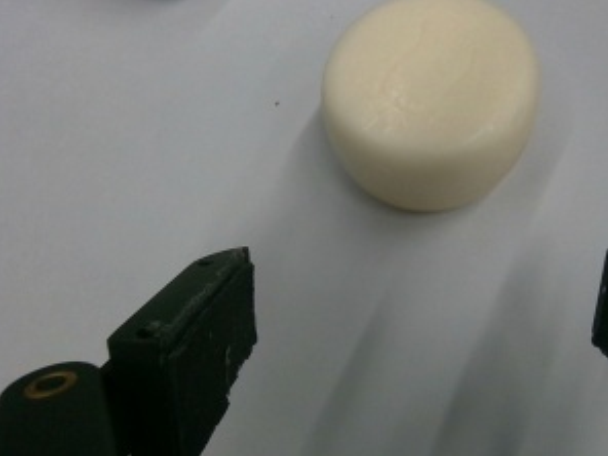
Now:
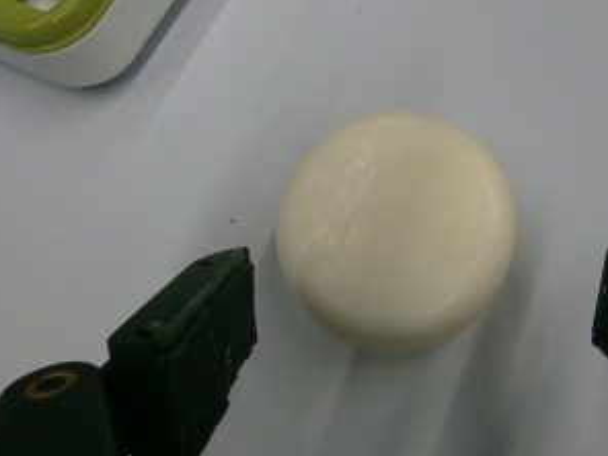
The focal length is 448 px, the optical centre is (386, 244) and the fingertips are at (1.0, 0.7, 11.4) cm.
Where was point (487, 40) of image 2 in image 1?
out of view
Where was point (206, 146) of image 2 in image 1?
[259, 42]
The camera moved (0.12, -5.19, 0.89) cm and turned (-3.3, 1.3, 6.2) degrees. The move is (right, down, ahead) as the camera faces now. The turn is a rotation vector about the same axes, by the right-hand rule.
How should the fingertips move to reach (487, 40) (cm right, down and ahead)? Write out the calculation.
Match in image 1: out of view, so can't triangulate
Depth ≈ 17.1 cm
Right of the camera = (x − centre x) × depth / focal length = (487 − 386) × 17.1 / 448 = 3.9 cm
Down from the camera = (y − centre y) × depth / focal length = (40 − 244) × 17.1 / 448 = -7.8 cm
From the fingertips = (right, down, depth) − fingertips = (3.9, -7.8, 17.1) − (1.0, 0.7, 11.4) = (2.9, -8.5, 5.7) cm
Between the fingers? no
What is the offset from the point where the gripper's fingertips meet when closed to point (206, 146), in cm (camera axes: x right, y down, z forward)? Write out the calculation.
Match in image 1: (259, 42)
Lens distortion: small
With the camera's turn undone = (259, 42) rotated by (3.3, -1.3, -6.2) degrees = (221, 25)
Disparity in y = 25 − 146 = -121 px
Pixels from centre = 25 − 244 = -219 px
Depth = (focal length × move down − pixels from centre × move ahead) / disparity = (448 × (-5.19) − (-219) × 0.89) / (-121) = (-2325.12 − (-194.91)) / (-121) = -2130.21 / (-121) = 17.6 cm
Right of the camera = (x − centre x) × depth / focal length = (206 − 386) × 17.6 / 448 = -7.1 cm
Down from the camera = (y − centre y) × depth / focal length = (146 − 244) × 17.6 / 448 = -3.9 cm
From the fingertips = (right, down, depth) − fingertips = (-7.1, -3.9, 17.6) − (1.0, 0.7, 11.4) = (-8.1, -4.6, 6.2) cm
Between the fingers? no
